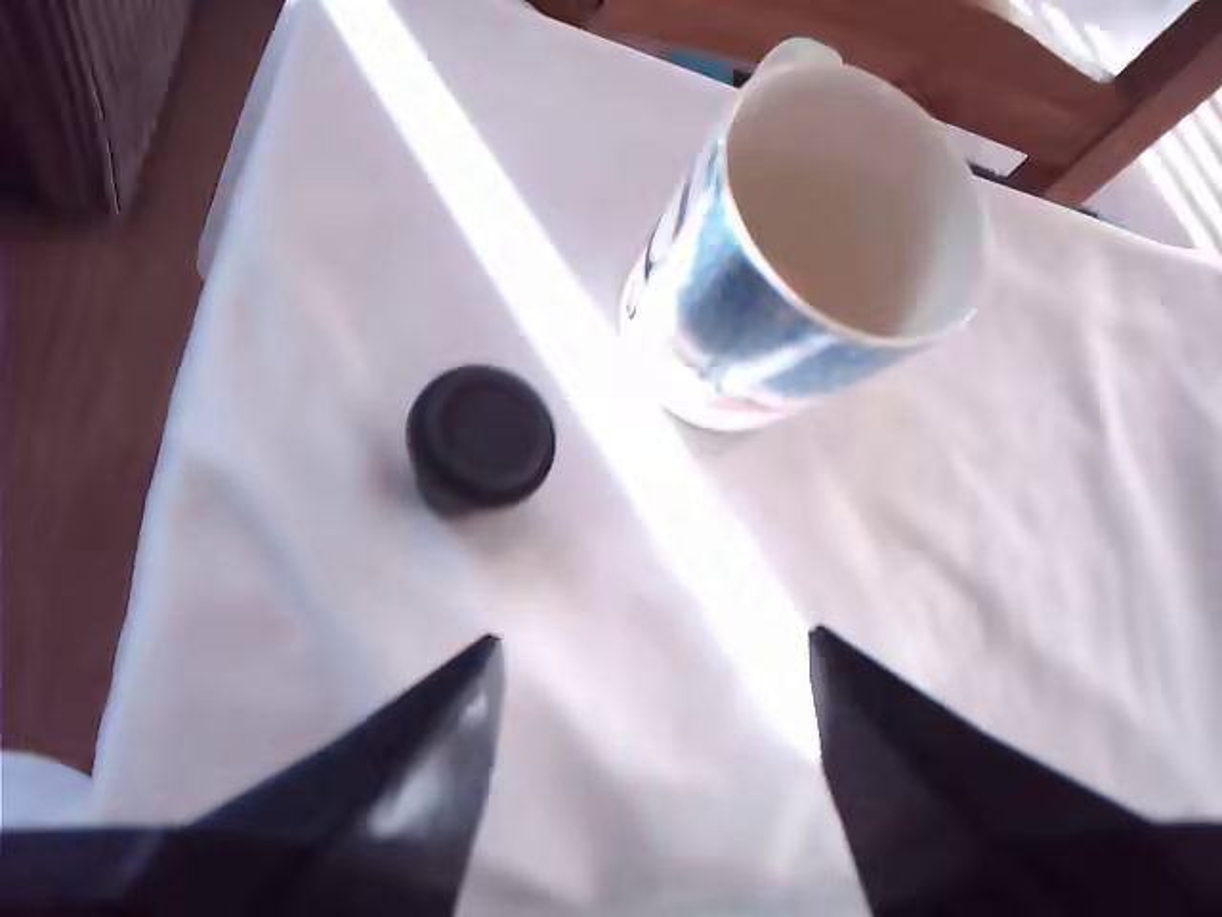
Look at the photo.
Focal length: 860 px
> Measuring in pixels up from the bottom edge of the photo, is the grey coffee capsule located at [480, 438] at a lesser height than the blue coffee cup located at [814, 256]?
yes
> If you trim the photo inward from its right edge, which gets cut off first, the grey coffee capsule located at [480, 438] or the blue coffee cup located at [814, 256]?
the blue coffee cup
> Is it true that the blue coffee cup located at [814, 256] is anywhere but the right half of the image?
no
